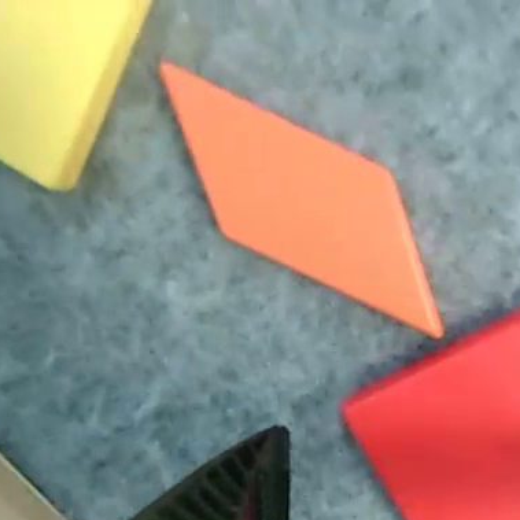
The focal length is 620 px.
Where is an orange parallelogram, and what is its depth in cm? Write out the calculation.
Pixel: (303, 199)
Opposite edges: (272, 259), (330, 140)
Apparent span = sqrt((330 - 272)**2 + (259 - 140)**2) = 132 px
Actual span ~ 2.6 cm
Depth = focal length * actual span / apparent span = 620 * 2.6 / 132 = 12.2 cm
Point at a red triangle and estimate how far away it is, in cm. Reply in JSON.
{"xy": [500, 413], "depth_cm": 12.7}
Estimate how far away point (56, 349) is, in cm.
14.6
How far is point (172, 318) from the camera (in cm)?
14.0
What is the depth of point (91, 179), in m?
0.13
